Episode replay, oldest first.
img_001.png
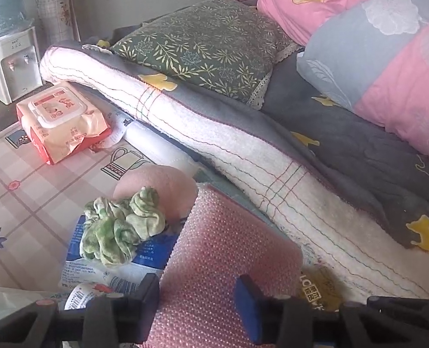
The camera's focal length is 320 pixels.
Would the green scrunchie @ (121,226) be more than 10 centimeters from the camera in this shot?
yep
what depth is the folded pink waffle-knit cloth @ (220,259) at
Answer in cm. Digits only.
16.4
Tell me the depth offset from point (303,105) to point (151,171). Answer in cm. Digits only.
-21.9
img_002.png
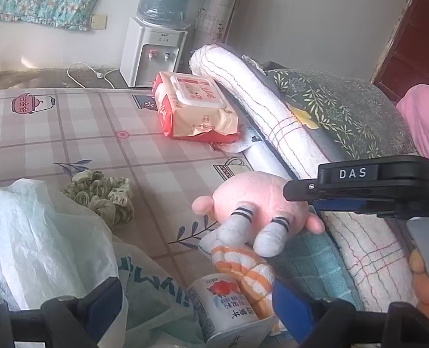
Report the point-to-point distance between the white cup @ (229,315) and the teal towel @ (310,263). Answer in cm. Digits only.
14.5
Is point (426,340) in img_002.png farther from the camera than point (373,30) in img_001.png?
nope
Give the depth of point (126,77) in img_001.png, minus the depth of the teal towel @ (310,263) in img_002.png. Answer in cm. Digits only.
13.0
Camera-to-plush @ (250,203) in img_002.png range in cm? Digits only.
30.1
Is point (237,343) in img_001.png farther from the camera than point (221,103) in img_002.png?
nope
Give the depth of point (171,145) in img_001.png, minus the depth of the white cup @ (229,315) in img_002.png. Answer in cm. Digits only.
23.3
